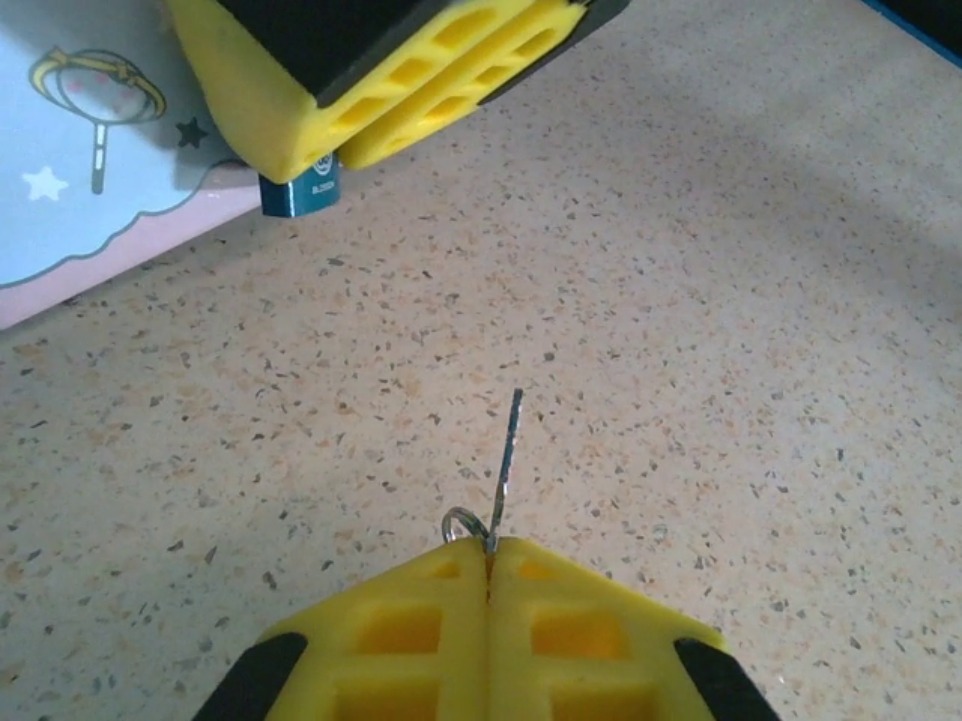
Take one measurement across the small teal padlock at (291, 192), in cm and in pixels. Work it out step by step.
Real size ~ 1.8 cm
Endpoints: (262, 201), (339, 178)
Size in pixels = sqrt((339 - 262)**2 + (201 - 178)**2) = 80 px
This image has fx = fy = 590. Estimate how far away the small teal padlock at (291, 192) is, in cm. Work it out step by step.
Depth = focal length * real size / size in pixels = 590 * 1.8 / 80 = 13.3 cm
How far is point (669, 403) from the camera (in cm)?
19.4
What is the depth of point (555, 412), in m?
0.18
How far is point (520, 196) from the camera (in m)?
0.23
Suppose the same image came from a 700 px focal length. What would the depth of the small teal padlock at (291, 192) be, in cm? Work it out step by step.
Depth = focal length * real size / size in pixels = 700 * 1.8 / 80 = 15.8 cm
